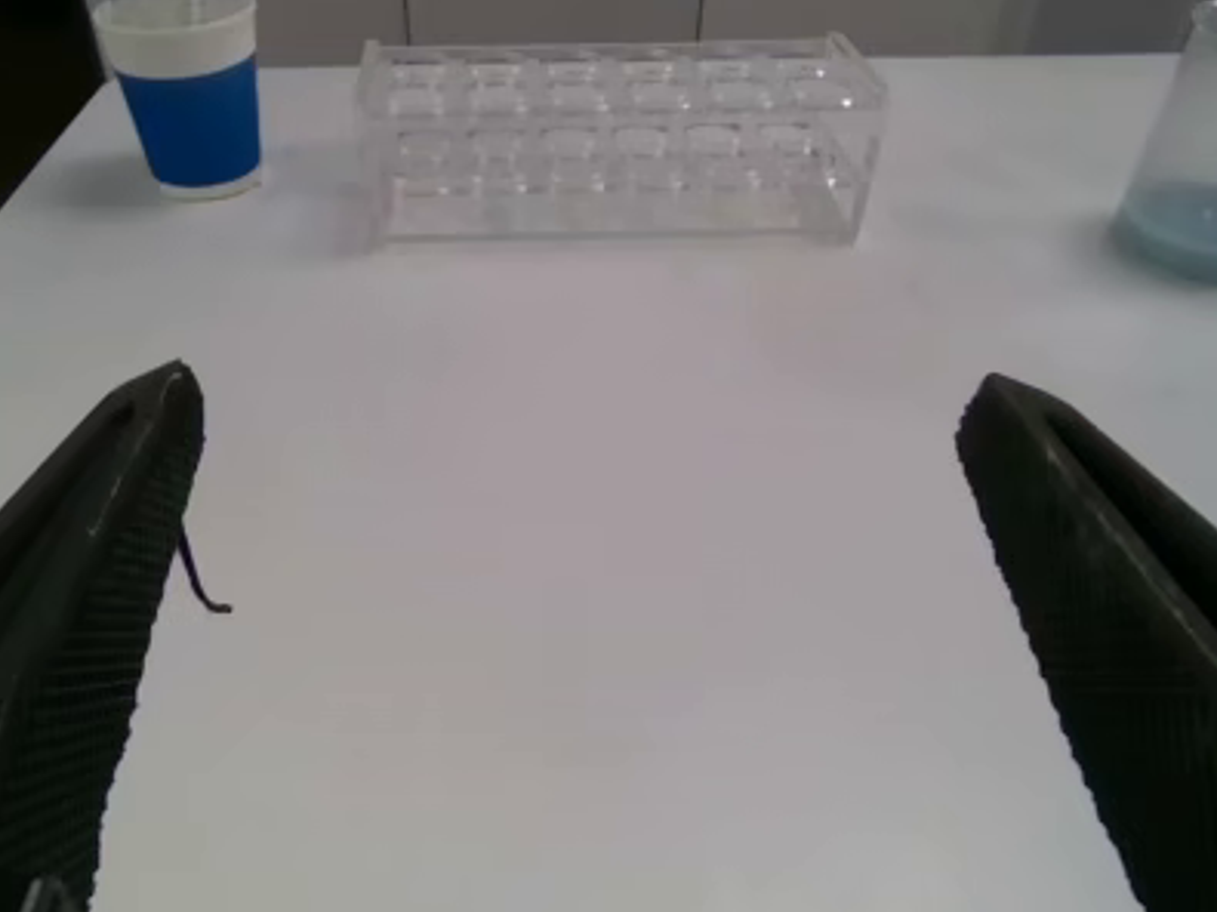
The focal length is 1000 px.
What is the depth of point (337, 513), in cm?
34.7
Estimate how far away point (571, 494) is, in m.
0.35
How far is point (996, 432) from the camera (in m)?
0.12
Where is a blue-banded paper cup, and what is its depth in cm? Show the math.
Pixel: (180, 29)
Edge pixels: (124, 94), (253, 89)
Size in pixels = sqrt((253 - 124)**2 + (94 - 89)**2) = 129 px
Physical size ~ 6.3 cm
Depth = focal length * physical size / size in pixels = 1000 * 6.3 / 129 = 48.8 cm
